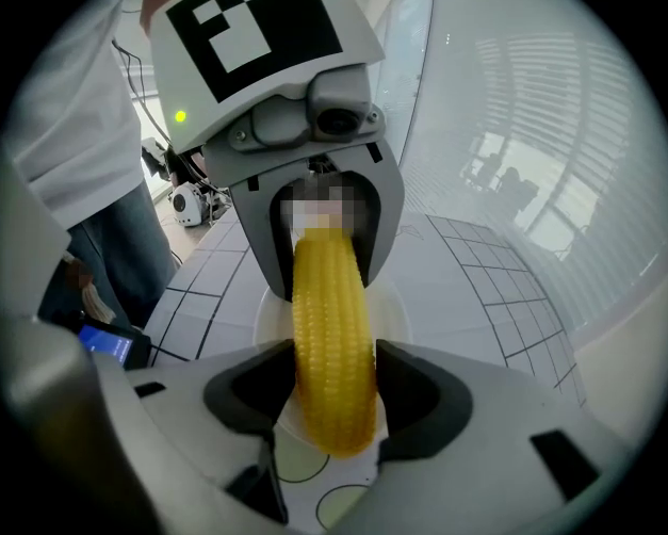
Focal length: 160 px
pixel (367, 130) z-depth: 0.070 metres
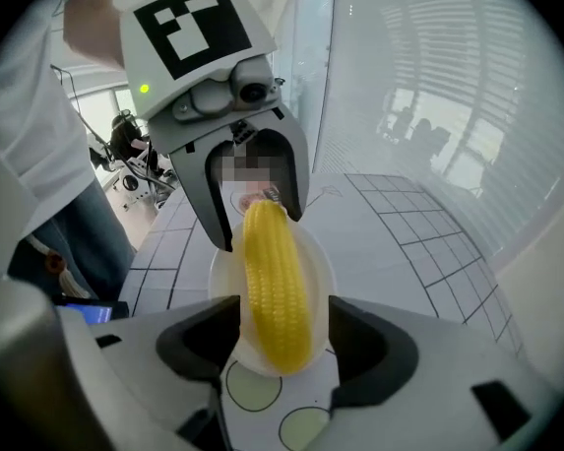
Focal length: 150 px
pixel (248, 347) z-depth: 0.100 metres
